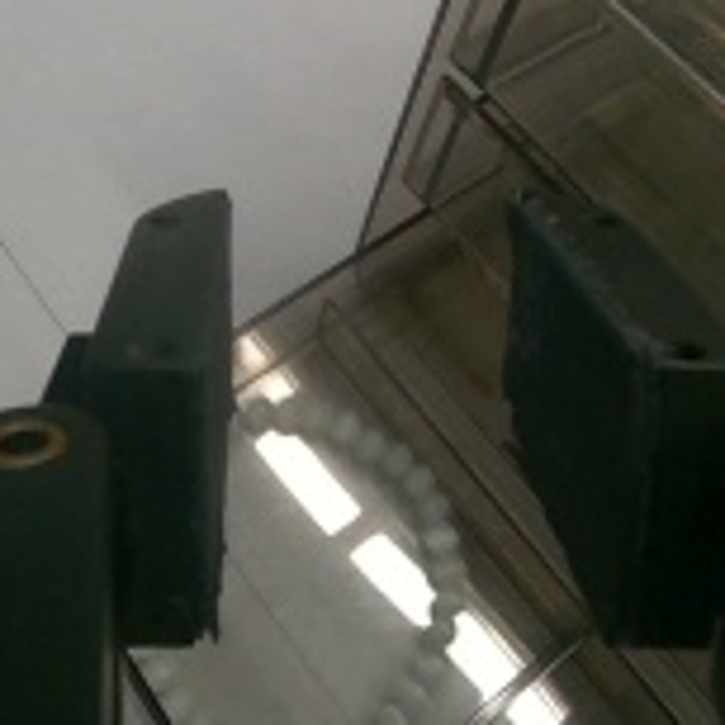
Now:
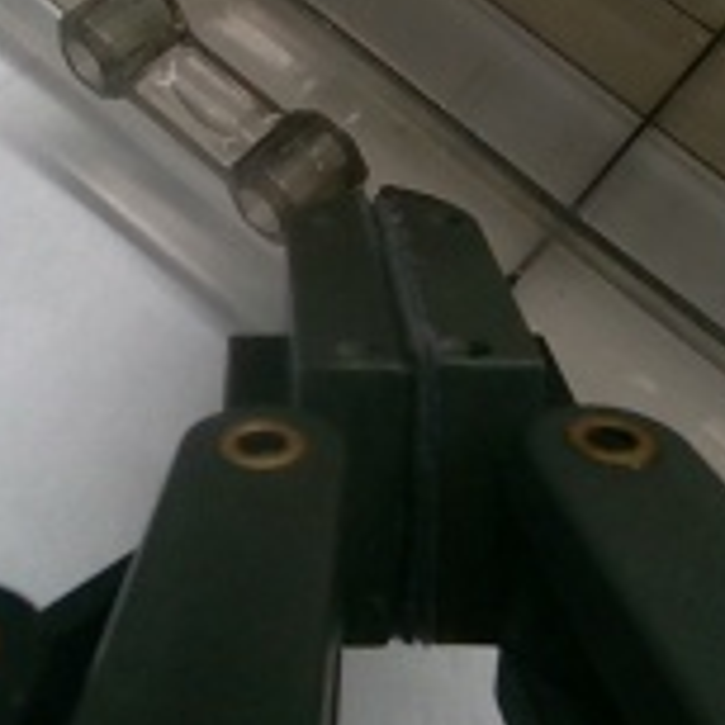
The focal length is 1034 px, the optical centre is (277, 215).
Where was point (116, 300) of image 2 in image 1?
out of view
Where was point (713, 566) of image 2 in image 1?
on the gripper
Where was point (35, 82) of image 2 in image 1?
out of view
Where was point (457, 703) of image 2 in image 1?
out of view
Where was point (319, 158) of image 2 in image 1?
out of view
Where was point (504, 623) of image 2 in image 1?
on the gripper
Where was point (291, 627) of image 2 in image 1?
on the gripper
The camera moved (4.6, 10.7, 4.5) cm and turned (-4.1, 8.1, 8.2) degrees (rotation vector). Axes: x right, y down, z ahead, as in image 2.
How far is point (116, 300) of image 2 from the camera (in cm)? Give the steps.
Same point in image 1: out of view, so can't triangulate
Depth ≈ 11.7 cm
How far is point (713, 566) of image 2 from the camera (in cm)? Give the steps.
Same point in image 1: it moves with the camera, so can't triangulate
Depth ≈ 5.6 cm
